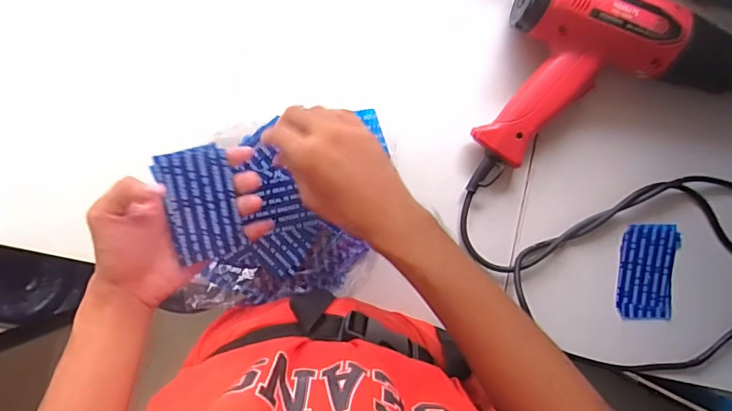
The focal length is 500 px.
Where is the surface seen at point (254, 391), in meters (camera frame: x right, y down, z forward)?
(-0.064, 0.106, 0.280)

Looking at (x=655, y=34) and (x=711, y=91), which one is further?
(x=711, y=91)

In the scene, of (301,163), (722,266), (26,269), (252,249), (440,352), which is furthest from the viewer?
(26,269)

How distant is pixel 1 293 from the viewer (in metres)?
0.942

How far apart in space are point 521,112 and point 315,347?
1.007ft

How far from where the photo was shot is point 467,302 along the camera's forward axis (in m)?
0.370

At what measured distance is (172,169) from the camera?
41.3 centimetres

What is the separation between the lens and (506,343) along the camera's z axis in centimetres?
35.9

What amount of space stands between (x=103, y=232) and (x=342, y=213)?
0.187 meters

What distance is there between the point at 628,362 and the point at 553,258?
139mm

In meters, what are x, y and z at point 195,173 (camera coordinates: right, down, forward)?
(-0.145, -0.027, 0.419)

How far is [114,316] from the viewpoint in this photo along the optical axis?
395 mm

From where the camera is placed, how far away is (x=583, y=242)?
1.721ft

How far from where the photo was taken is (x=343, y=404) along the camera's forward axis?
0.284m

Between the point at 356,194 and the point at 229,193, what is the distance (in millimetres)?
122

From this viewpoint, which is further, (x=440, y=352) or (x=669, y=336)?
(x=669, y=336)

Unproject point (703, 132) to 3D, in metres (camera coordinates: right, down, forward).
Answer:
(0.351, -0.075, 0.526)

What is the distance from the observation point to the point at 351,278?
19.97 inches

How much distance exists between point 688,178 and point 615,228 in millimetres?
91

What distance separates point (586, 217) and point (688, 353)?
19.0 cm

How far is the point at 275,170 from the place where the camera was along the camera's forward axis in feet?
1.602

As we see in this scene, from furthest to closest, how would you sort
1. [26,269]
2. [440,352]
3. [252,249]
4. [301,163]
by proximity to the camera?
[26,269], [252,249], [440,352], [301,163]

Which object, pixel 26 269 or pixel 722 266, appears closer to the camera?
pixel 722 266
